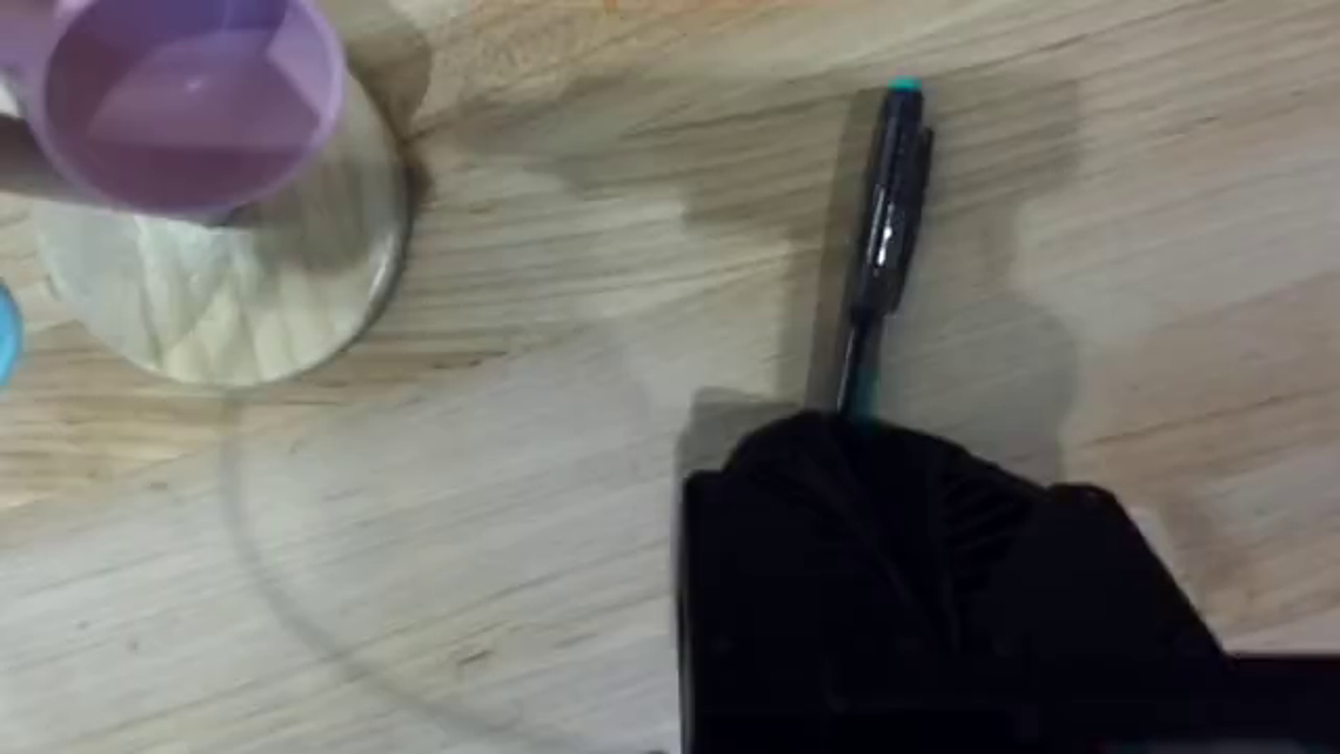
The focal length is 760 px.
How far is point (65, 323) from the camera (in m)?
0.21
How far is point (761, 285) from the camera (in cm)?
20.8
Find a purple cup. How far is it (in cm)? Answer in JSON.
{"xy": [179, 93], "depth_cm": 16.4}
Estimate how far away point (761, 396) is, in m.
0.21
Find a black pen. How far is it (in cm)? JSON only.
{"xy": [905, 139], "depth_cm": 19.9}
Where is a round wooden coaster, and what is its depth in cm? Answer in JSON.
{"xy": [231, 302], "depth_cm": 20.4}
